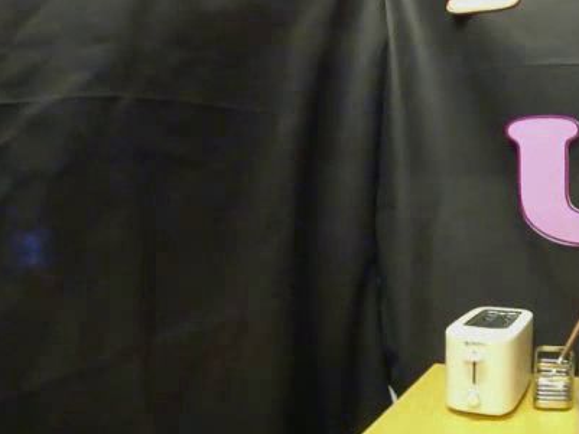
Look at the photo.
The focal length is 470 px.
Is it the case that the spot at (416, 268) is closer to the camera than the spot at (127, 312)? Answer in JSON.
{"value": false}

need distance the spot at (338, 212) to the spot at (400, 167)
(in cm) Answer in JSON.
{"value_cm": 17.5}

Report the point-to-point distance between the spot at (127, 312) and the spot at (415, 19). (in cm) Answer in JSON.
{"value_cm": 86.2}

Give me the range from the camera to the spot at (197, 316). (in cm) Answer in JSON.
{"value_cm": 67.3}

